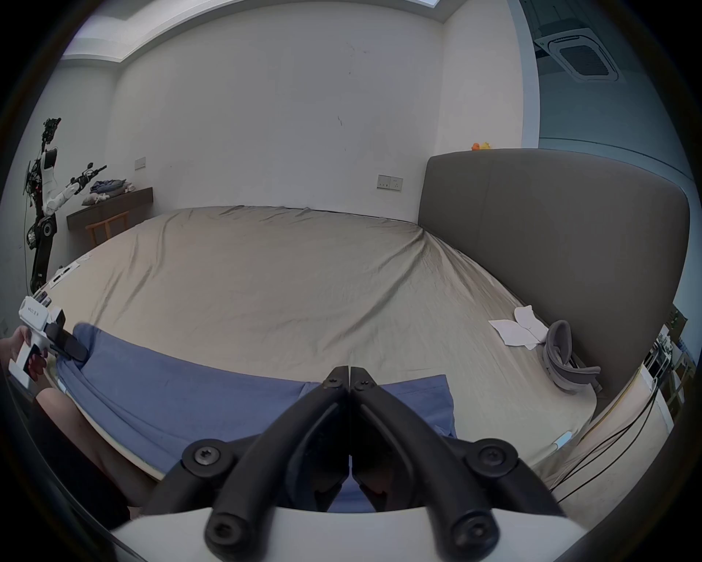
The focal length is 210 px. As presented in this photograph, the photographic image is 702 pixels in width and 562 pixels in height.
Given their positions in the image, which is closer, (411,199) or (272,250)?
(272,250)

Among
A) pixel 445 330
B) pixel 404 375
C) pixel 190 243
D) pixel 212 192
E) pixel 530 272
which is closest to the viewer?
pixel 404 375

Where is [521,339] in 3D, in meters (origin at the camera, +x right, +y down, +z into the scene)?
(0.394, 0.134, 0.362)

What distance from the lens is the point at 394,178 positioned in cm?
132.1

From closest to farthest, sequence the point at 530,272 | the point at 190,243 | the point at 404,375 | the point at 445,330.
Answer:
the point at 404,375 → the point at 445,330 → the point at 530,272 → the point at 190,243

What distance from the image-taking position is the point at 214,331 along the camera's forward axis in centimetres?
31.1

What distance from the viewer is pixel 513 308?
48.1 centimetres

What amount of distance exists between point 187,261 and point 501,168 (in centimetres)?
114.1

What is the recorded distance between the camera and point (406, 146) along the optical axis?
120.9 cm

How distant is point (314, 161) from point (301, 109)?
0.395 m

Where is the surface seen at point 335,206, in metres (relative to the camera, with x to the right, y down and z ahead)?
(-0.109, -0.523, 1.398)

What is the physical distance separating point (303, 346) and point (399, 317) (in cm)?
20.2

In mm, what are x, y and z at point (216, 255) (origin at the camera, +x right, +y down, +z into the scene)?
(-440, -85, 584)

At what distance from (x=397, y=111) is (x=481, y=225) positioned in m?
1.022

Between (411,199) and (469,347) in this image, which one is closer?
(469,347)

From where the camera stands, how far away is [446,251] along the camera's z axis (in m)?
0.875

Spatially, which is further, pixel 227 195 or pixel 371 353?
pixel 227 195

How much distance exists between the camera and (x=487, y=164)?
2.116ft

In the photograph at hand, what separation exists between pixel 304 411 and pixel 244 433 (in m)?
0.192

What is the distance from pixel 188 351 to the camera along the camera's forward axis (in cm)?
25.9

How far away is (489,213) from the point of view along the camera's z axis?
669 mm

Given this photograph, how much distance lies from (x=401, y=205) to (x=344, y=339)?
1306 mm

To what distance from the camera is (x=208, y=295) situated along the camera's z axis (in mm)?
395
